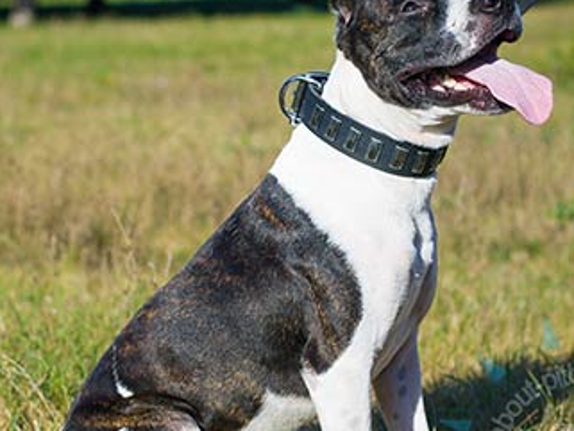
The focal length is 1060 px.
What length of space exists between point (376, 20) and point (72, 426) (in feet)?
4.98

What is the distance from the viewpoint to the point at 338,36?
3168mm

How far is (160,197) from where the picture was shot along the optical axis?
735cm

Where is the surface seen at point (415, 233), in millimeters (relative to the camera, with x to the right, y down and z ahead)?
(368, 52, 3099)

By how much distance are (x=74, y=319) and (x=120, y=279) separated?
2.14ft

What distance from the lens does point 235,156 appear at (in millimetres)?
8678

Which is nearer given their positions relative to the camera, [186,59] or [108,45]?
[186,59]

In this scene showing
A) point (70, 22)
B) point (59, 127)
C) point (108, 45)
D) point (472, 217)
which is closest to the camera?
point (472, 217)

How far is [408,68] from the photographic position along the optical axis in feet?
9.90

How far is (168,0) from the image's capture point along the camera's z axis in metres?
46.2

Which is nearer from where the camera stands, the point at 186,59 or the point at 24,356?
the point at 24,356

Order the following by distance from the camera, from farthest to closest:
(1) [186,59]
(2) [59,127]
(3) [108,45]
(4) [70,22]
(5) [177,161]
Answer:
(4) [70,22]
(3) [108,45]
(1) [186,59]
(2) [59,127]
(5) [177,161]

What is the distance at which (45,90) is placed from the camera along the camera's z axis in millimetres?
13849

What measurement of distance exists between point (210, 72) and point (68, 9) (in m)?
24.7

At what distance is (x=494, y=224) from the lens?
7.00 m

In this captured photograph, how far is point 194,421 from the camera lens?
3127 millimetres

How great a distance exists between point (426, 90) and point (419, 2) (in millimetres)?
247

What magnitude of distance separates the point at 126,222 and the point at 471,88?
3841mm

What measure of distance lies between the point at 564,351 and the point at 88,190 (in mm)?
3824

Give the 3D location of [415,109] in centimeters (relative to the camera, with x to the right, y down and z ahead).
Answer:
(36, -30, 309)

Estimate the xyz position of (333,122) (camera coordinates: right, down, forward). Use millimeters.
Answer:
(132, -268, 3096)

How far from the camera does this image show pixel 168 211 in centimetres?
699

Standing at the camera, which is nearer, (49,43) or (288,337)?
(288,337)
